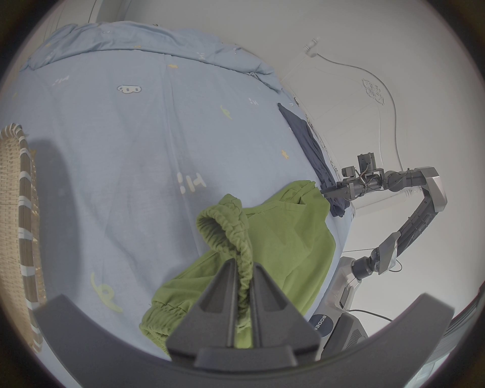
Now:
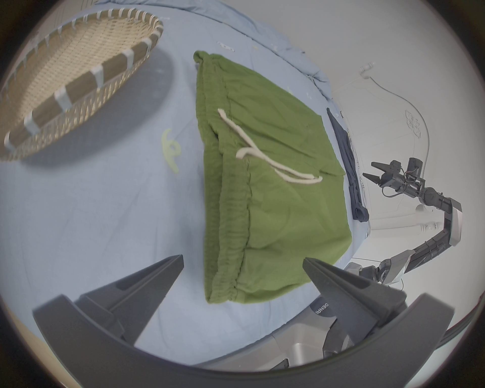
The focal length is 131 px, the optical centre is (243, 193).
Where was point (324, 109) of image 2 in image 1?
[275, 106]
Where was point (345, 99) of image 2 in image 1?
[296, 83]
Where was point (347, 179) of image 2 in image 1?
[318, 179]
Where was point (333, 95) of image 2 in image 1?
[283, 82]
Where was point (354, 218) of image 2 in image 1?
[334, 216]
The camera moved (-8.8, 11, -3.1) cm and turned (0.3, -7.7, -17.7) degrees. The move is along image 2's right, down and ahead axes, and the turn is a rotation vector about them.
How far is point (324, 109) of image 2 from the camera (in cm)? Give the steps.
Match in image 1: (275, 106)
Lens distortion: too large to triangulate
Estimated depth ≈ 56.1 cm
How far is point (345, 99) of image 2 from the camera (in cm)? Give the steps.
Match in image 1: (296, 83)
Lens distortion: too large to triangulate
Estimated depth ≈ 83.3 cm
